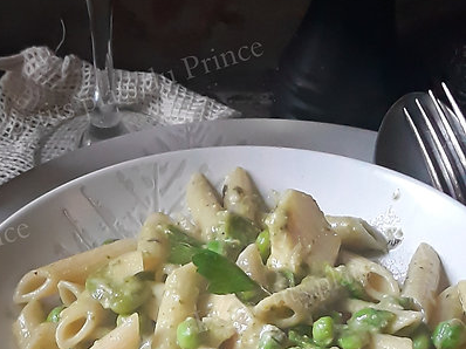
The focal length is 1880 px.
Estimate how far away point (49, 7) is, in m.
0.942
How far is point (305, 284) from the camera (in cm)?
69.7
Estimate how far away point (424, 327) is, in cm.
68.2
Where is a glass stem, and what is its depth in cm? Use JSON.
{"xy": [101, 49], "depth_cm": 84.3}
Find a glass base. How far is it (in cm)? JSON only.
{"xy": [88, 134], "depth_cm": 86.3}
